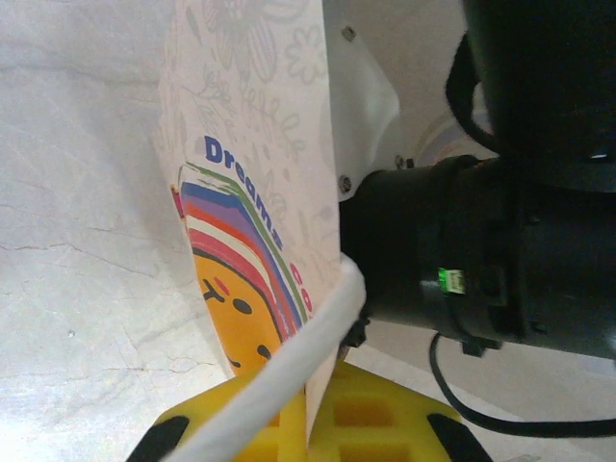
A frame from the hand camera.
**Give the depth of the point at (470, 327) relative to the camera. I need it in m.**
0.106 m.

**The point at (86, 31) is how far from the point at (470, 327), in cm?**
30.0 cm.

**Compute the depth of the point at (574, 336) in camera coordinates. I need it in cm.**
9.0 cm.

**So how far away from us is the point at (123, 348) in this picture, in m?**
0.266 m.

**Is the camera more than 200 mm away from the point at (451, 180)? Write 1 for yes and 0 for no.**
0

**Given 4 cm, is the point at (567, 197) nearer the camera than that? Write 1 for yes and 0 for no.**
0

